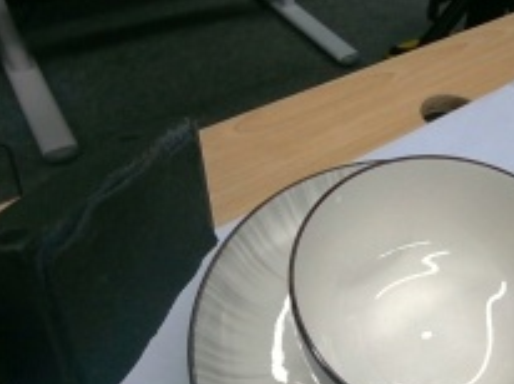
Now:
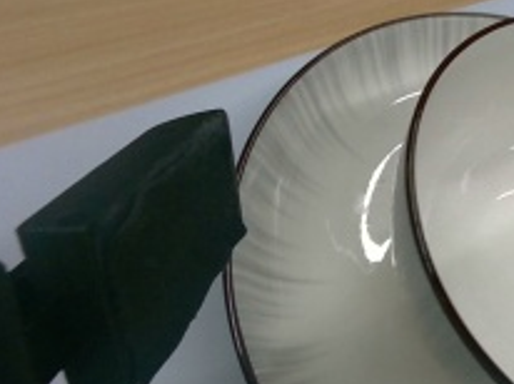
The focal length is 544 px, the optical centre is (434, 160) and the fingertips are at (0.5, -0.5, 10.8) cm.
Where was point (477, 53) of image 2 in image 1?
[343, 193]
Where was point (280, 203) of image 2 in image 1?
[226, 321]
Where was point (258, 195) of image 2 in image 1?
[208, 318]
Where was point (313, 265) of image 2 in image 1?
[256, 364]
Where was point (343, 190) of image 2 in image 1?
[274, 306]
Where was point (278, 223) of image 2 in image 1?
[226, 336]
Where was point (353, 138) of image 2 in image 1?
[281, 268]
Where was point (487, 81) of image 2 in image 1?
[357, 211]
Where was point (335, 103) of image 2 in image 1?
[265, 245]
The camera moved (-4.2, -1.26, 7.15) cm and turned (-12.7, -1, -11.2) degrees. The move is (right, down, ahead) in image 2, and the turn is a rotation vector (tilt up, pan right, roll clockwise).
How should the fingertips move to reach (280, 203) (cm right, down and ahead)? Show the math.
Same point in image 1: (226, 321)
Lens distortion: small
With the camera's turn undone = (226, 321) rotated by (12.7, 1, 11.2) degrees = (228, 156)
Disparity in x = 228 - 280 = -52 px
Pixels from centre = 228 - 434 = -206 px
Depth = (focal length · move right - pixels from centre · move ahead) / disparity = (544 · (-4.2) - (-206) · 7.15) / (-52) = (-2284.8 - (-1472.9)) / (-52) = -811.9 / (-52) = 15.6 cm
Right of the camera = (x - centre x) · depth / focal length = (280 - 434) · 15.6 / 544 = -4.4 cm
Down from the camera = (y - centre y) · depth / focal length = (203 - 160) · 15.6 / 544 = 1.2 cm
Offset = (right, down, depth) - fingertips = (-4.4, 1.2, 15.6) - (0.5, -0.5, 10.8) = (-4.9, 1.7, 4.8) cm
Between the fingers? no
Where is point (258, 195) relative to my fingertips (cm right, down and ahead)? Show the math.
Same point in image 1: (208, 318)
Lens distortion: small
With the camera's turn undone = (208, 318) rotated by (12.7, 1, 11.2) degrees = (212, 150)
Disparity in x = 212 - 258 = -46 px
Pixels from centre = 212 - 434 = -222 px
Depth = (focal length · move right - pixels from centre · move ahead) / disparity = (544 · (-4.2) - (-222) · 7.15) / (-46) = (-2284.8 - (-1587.3)) / (-46) = -697.5 / (-46) = 15.2 cm
Right of the camera = (x - centre x) · depth / focal length = (258 - 434) · 15.2 / 544 = -4.9 cm
Down from the camera = (y - centre y) · depth / focal length = (195 - 160) · 15.2 / 544 = 1.0 cm
Offset = (right, down, depth) - fingertips = (-4.9, 1.0, 15.2) - (0.5, -0.5, 10.8) = (-5.4, 1.5, 4.4) cm
Between the fingers? no
